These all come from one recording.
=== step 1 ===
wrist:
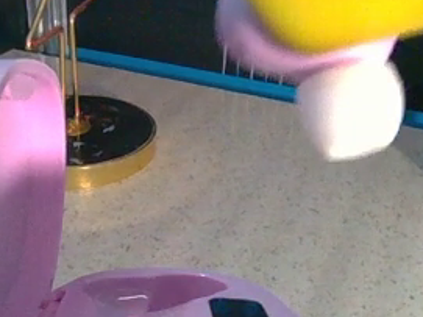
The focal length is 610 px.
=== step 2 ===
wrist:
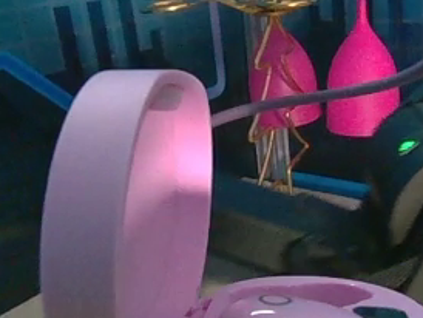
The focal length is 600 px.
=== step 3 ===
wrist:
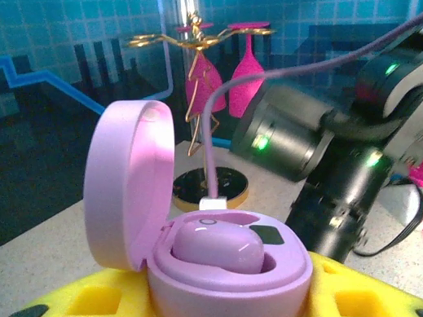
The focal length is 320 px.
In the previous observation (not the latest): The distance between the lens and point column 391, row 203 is 20 centimeters.
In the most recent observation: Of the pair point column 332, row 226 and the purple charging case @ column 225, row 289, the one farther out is point column 332, row 226.
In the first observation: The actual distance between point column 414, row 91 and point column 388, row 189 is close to 21 centimeters.
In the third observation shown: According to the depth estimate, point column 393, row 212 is 53 centimeters from the camera.
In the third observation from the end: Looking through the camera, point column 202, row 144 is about 57 centimeters away.
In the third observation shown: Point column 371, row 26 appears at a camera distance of 60 centimeters.
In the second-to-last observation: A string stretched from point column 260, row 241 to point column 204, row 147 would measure 12 centimeters.
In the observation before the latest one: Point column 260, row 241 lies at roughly 22 centimeters from the camera.
